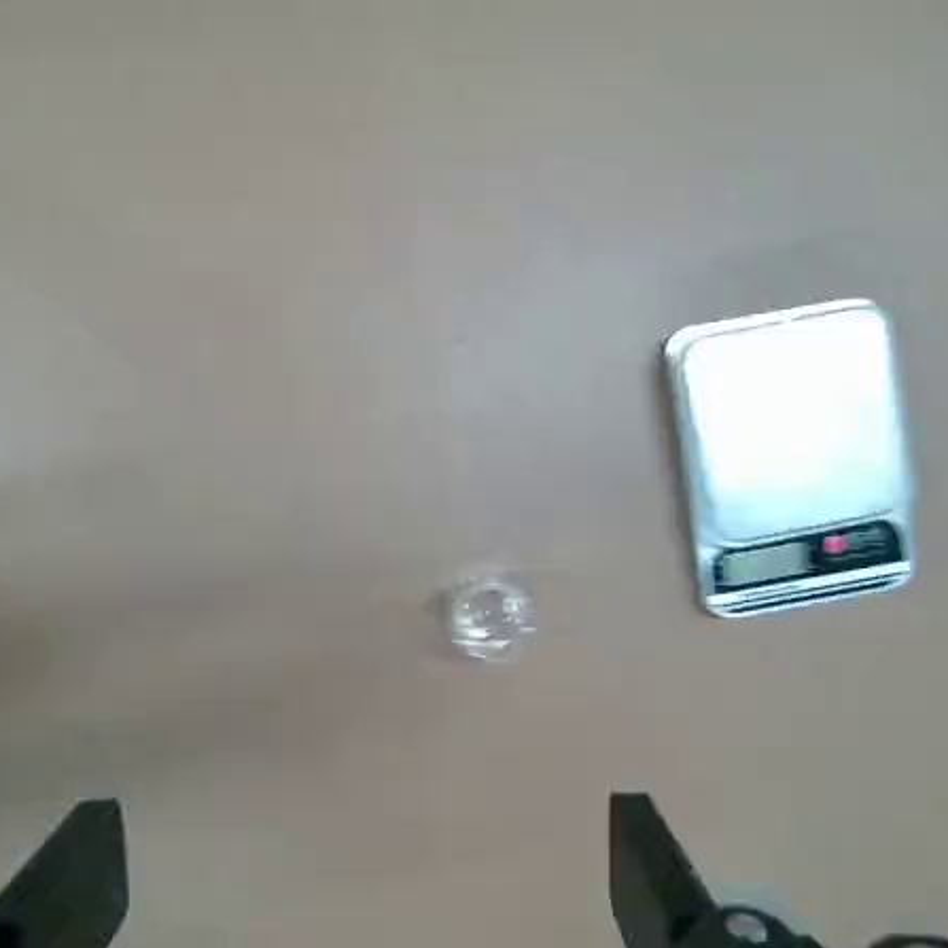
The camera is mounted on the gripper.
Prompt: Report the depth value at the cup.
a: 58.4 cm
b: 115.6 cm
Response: a: 58.4 cm

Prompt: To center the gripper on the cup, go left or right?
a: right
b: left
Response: a: right

